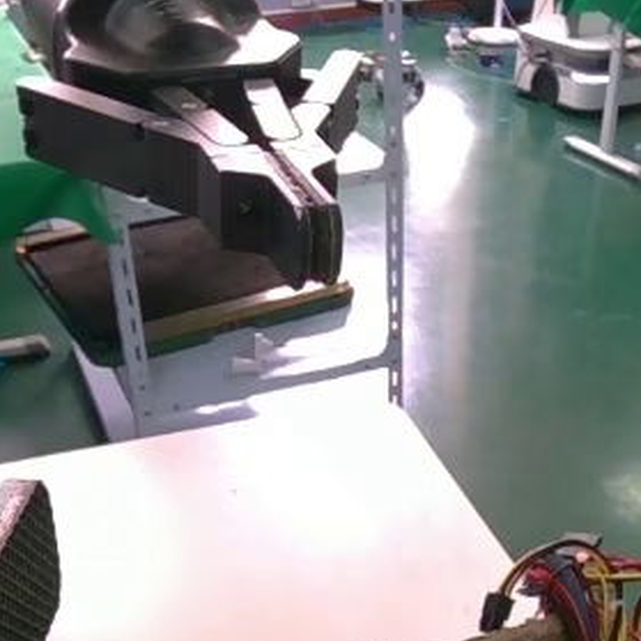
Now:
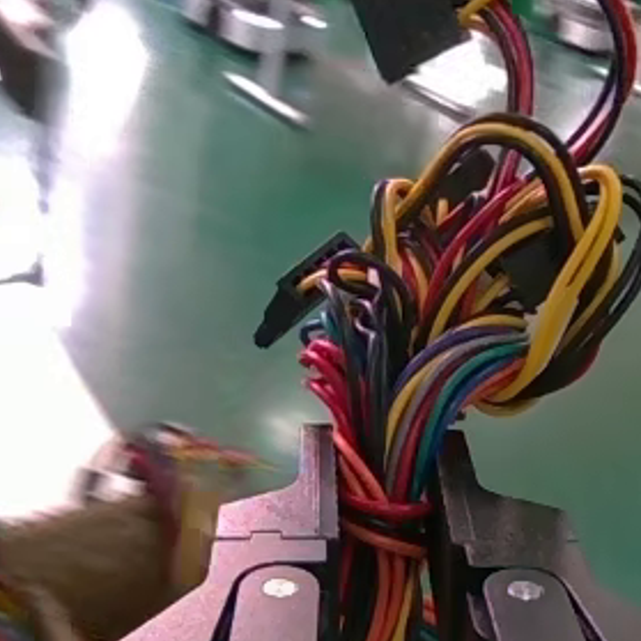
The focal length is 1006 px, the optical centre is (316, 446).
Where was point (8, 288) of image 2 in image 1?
[366, 377]
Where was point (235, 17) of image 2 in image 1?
[570, 80]
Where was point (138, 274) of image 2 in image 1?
[483, 347]
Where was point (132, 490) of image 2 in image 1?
[537, 613]
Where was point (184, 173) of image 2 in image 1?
[523, 241]
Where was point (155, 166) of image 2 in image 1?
[493, 237]
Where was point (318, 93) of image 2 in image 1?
out of view
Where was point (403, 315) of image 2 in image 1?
moved
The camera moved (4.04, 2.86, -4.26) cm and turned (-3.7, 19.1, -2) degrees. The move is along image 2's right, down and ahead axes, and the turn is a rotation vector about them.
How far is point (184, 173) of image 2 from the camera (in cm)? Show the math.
Same point in image 1: (523, 241)
Lens distortion: small
Corrected for the turn = (523, 241) rotated by (3.7, -19.1, 2) degrees = (193, 177)
Shift in x = 193 - 184 = 9 px, too small to triangulate
Estimated depth ≈ 354.4 cm
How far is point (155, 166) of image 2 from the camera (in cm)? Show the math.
Same point in image 1: (493, 237)
Lens distortion: small
Corrected for the turn = (493, 237) rotated by (3.7, -19.1, 2) degrees = (163, 169)
Shift in x = 163 - 155 = 8 px, too small to triangulate
Estimated depth ≈ 354.5 cm
